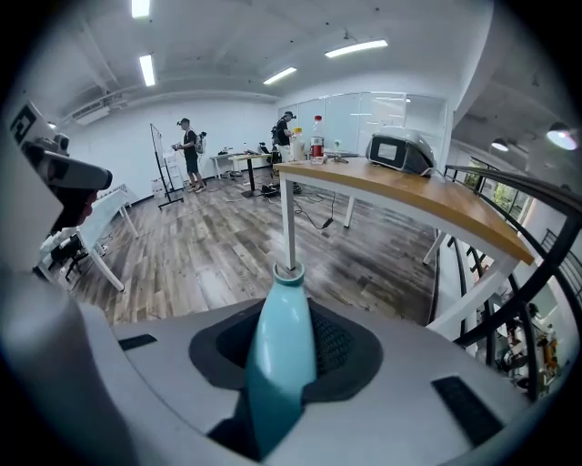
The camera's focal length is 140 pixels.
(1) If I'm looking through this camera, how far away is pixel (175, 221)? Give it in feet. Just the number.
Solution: 5.9
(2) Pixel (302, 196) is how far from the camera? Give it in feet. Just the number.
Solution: 8.1
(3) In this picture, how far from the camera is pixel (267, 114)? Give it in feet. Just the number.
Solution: 14.2
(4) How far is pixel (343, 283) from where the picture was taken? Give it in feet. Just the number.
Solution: 3.1
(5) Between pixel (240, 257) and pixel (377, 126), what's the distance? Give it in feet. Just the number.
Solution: 13.0
